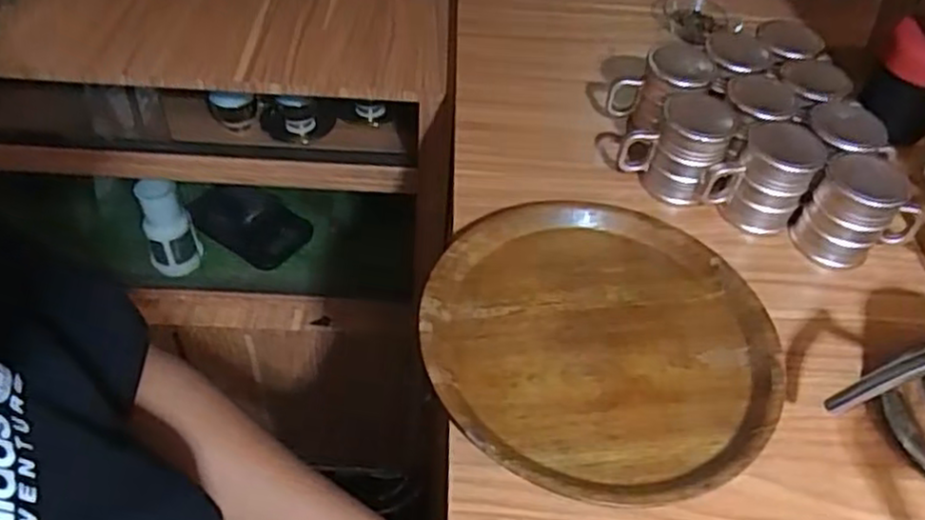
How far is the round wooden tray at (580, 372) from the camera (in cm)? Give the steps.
Endpoints: (420, 353), (780, 353)
Actual size ≈ 30.3 cm
Size in pixels = 780 − 420 = 360 px
Focal length ≈ 720 px
Distance = focal length × actual size ÷ size in pixels = 720 × 30.3 ÷ 360 = 60.6 cm
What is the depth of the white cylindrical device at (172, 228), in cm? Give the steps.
Endpoints: (157, 179), (182, 277)
Actual size ≈ 16.6 cm
Size in pixels = √((182 − 157)² + (277 − 179)²) = 101 px
Distance = focal length × actual size ÷ size in pixels = 720 × 16.6 ÷ 101 = 118.3 cm
